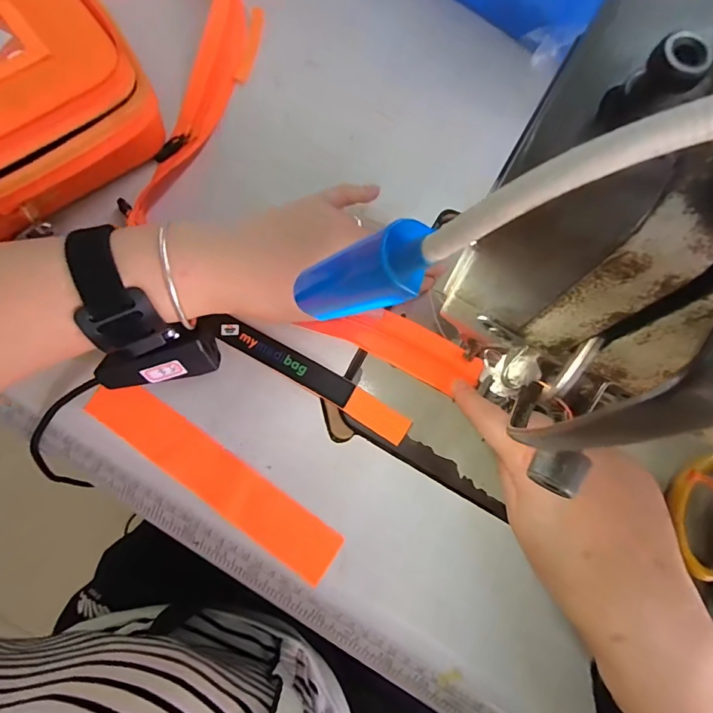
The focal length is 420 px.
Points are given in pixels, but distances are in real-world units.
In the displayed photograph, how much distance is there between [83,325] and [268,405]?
0.118 meters

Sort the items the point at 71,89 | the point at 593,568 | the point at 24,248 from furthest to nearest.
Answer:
the point at 71,89
the point at 24,248
the point at 593,568

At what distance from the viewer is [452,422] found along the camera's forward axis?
0.942 feet

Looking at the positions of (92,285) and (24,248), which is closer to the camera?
(92,285)

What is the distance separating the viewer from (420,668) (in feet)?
0.860

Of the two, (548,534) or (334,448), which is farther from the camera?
(334,448)

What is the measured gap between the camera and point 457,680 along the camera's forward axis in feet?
0.842

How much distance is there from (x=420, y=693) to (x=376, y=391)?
192mm

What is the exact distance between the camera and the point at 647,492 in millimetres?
210

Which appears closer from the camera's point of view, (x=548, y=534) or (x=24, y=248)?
(x=548, y=534)

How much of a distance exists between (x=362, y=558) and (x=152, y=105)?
1.103 feet

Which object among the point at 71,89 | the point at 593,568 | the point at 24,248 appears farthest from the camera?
the point at 71,89

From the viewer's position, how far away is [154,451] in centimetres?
28.5

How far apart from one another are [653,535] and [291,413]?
0.208 meters

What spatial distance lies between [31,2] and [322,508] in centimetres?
37.8

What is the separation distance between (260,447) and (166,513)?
0.255ft

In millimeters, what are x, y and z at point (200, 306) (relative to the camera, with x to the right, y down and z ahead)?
(-87, -28, 235)

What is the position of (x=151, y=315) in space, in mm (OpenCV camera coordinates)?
(-109, -22, 225)

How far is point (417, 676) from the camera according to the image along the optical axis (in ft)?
0.868

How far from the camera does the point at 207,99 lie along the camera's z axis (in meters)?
0.337

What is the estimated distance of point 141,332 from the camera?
0.227 meters

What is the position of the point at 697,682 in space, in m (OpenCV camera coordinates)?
(0.143, 0.137, 0.177)

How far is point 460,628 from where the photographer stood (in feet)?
0.854
